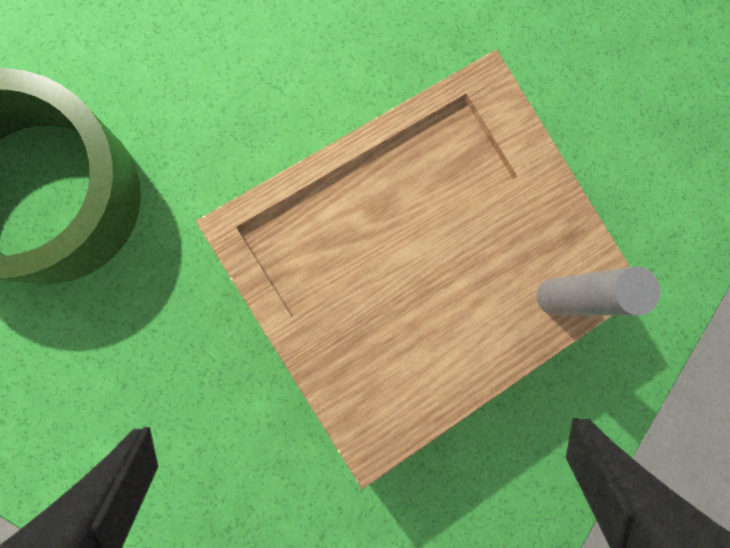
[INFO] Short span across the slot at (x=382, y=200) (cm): 4.8
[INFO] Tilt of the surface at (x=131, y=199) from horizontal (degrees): 90
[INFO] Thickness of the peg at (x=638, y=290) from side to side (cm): 1.8
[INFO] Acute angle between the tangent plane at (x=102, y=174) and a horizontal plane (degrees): 0
